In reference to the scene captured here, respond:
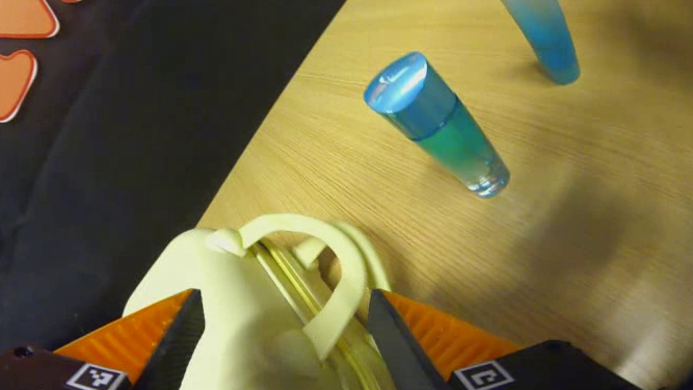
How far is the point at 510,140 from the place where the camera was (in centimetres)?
26.7

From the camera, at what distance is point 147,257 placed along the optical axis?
0.572m

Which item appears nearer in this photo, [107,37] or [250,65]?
[107,37]

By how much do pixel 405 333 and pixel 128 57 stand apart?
1.742 feet

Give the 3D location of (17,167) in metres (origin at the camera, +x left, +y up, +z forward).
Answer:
(0.511, 0.027, 0.330)

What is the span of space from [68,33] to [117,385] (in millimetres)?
525

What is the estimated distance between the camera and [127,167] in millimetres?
471

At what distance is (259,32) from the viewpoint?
51.0 centimetres

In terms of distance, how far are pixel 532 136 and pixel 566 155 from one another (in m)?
0.039

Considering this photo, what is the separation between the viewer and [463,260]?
0.255 metres

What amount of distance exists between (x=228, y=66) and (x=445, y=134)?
46.8 cm

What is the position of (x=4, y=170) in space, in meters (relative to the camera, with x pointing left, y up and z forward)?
(0.532, 0.021, 0.315)

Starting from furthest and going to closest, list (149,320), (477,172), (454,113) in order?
(477,172)
(454,113)
(149,320)

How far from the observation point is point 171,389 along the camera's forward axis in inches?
3.43

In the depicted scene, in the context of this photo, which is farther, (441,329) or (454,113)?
(454,113)

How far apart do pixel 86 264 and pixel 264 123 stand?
18.89 inches

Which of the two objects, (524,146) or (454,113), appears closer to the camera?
(454,113)

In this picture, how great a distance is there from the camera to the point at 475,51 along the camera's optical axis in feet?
1.077

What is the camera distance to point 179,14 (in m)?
0.403

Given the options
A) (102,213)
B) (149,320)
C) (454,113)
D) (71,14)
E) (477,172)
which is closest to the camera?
(149,320)

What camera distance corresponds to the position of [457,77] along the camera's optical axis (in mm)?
336

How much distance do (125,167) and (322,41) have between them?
18.16 inches

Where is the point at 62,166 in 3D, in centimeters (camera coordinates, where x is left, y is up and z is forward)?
(44.9, 3.6, 38.9)
